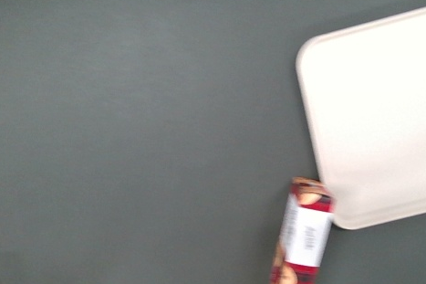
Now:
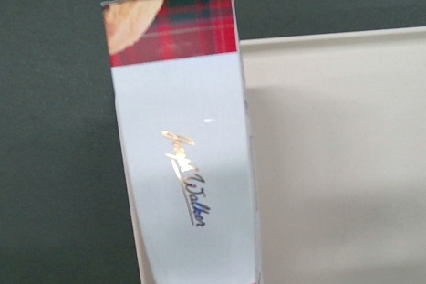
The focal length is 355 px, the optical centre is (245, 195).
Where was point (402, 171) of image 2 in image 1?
out of view
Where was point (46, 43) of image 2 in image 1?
[279, 50]
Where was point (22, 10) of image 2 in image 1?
[266, 36]
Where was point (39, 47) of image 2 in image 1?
[275, 53]
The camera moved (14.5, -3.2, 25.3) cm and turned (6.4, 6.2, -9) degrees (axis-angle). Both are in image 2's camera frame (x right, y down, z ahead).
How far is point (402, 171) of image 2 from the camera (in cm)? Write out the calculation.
In image 1: out of view, so can't triangulate
Depth by eye: about 25.9 cm
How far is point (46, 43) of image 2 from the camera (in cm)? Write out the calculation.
In image 1: (279, 50)
Lens distortion: small
Corrected for the turn = (279, 50) rotated by (-6.4, -6.2, 9) degrees = (258, 99)
Shift in x = 258 - 46 = 212 px
Pixels from centre = 258 - 245 = 13 px
Depth = (focal length * move right - pixels from centre * move ahead) / shift = (355 * 14.5 - 13 * 25.3) / 212 = (5147.5 - 328.9) / 212 = 4818.6 / 212 = 22.7 cm
